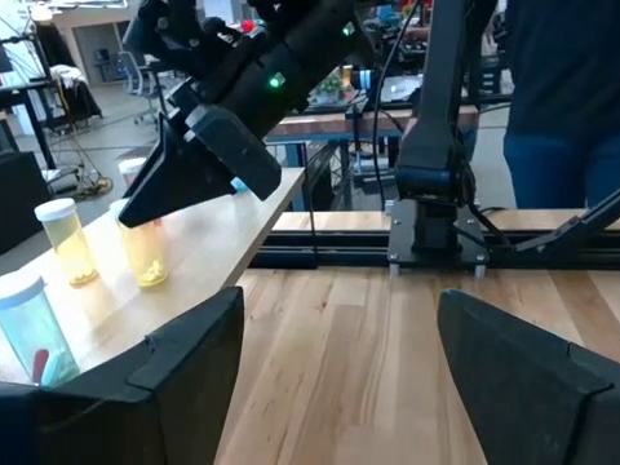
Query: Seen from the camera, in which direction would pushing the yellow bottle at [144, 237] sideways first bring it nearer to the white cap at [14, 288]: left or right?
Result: left
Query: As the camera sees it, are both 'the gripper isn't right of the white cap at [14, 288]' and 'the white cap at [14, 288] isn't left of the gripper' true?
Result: no
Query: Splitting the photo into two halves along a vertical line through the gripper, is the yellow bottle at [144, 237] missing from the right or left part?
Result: right
